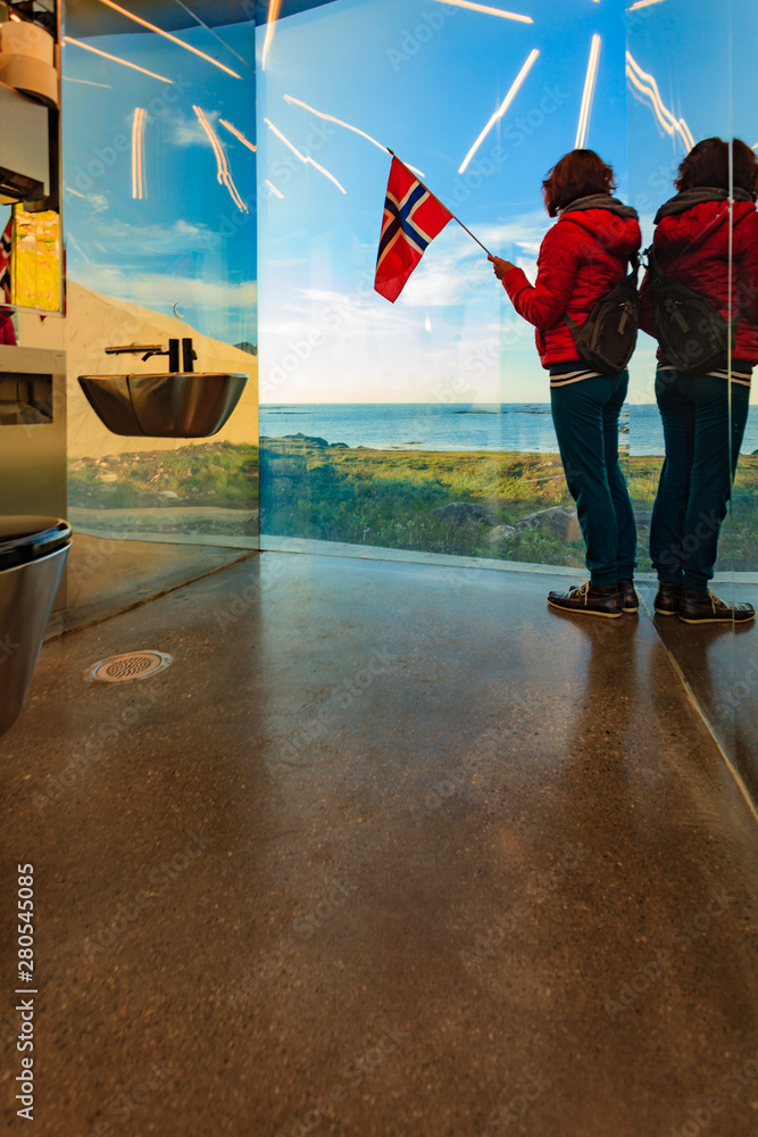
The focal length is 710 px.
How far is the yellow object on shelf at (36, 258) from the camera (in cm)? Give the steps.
Edges: (37, 212), (36, 309)
True span ~ 33.7 cm
Span in the image = sqrt((37 - 36)**2 + (309 - 212)**2) = 97 px
Depth = focal length * true span / span in the image = 710 * 33.7 / 97 = 246.7 cm
